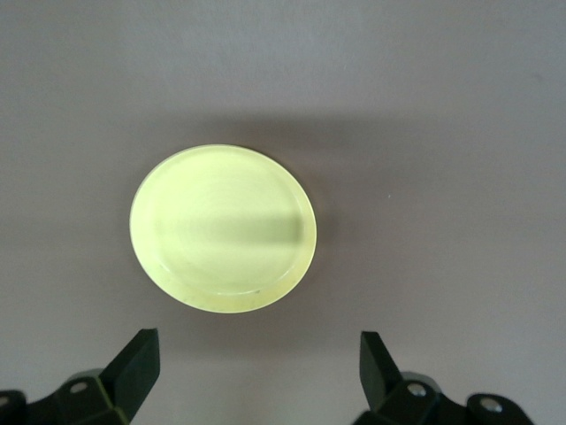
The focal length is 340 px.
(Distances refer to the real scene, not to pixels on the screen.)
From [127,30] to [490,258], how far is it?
418 mm

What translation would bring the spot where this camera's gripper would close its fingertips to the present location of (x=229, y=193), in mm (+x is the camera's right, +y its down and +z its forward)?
(-44, -80, 173)

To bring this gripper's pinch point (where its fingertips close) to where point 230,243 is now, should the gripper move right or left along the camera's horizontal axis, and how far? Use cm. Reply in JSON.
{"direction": "left", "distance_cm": 4.6}

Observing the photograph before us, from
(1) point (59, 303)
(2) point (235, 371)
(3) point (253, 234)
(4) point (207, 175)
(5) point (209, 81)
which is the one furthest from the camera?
(2) point (235, 371)

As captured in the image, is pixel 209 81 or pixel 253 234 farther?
pixel 253 234

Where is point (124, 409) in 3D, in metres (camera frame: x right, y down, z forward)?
(-0.056, 0.068, 0.117)

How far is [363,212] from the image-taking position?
349mm

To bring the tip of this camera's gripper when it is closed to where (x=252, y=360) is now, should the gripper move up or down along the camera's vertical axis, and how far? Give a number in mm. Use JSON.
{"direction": "down", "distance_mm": 121}

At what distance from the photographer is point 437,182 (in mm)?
338

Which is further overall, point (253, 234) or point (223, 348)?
point (223, 348)

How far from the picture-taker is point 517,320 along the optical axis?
40.3cm

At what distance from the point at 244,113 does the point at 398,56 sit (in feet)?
0.47

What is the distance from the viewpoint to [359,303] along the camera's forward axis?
390 millimetres

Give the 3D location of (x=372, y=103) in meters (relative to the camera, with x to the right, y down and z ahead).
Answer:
(0.079, -0.100, 0.309)

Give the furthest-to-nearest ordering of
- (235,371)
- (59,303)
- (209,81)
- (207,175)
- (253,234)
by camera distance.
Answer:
(235,371) > (59,303) > (253,234) > (207,175) > (209,81)

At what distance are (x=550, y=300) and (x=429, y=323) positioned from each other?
14.1cm

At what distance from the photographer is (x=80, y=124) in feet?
1.02

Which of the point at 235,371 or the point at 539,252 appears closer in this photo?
the point at 539,252

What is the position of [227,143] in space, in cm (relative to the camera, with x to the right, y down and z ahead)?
(-5.4, -6.5, 32.0)

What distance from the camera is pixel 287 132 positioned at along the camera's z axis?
31.7 cm

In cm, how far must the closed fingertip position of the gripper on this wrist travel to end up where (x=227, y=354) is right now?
28.1

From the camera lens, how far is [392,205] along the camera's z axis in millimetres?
347

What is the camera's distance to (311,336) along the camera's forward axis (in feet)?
1.33

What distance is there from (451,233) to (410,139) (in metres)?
0.11

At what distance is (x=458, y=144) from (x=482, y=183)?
50 millimetres

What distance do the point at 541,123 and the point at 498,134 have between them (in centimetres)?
4.1

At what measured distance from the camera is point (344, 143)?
1.057 ft
